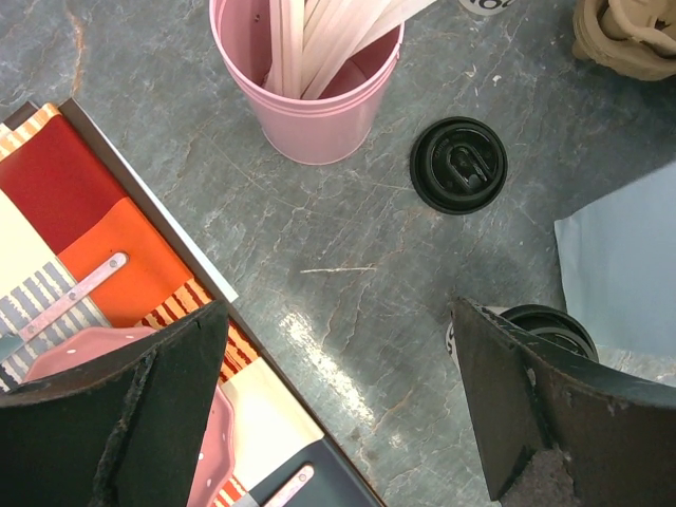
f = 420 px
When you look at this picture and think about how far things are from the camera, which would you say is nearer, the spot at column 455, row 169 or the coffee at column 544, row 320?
Closer: the coffee at column 544, row 320
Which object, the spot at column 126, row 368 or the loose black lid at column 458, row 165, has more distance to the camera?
It would be the loose black lid at column 458, row 165.
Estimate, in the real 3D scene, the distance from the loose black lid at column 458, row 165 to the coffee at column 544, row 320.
They're about 0.160 meters apart.
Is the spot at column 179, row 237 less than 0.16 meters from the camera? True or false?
false
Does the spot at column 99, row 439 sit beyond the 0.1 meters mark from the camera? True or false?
false
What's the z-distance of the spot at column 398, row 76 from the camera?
Approximately 0.382 meters.
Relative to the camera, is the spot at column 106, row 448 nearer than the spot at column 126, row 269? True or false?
true
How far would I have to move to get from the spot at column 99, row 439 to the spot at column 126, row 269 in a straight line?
roughly 0.336 meters
